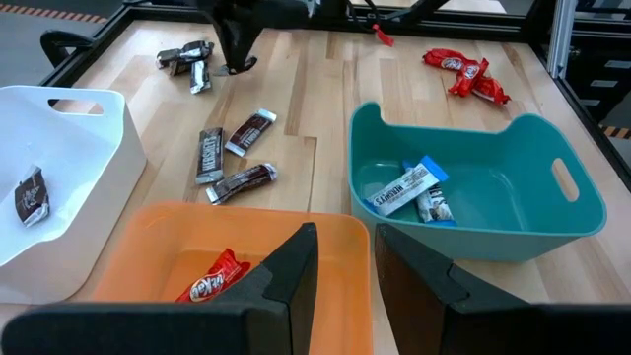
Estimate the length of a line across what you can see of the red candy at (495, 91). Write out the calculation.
Actual size ≈ 5.1 cm
Edges: (476, 82), (510, 99)
Apparent size = √((510 − 476)² + (99 − 82)²) = 38 px
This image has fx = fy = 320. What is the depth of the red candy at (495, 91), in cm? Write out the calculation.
Distance from the camera = focal length × actual size / apparent size = 320 × 5.1 / 38 = 42.9 cm
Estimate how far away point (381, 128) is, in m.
0.34
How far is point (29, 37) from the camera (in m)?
2.17
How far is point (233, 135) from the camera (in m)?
0.39
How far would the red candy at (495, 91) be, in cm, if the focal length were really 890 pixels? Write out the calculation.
Distance from the camera = focal length × actual size / apparent size = 890 × 5.1 / 38 = 119.4 cm
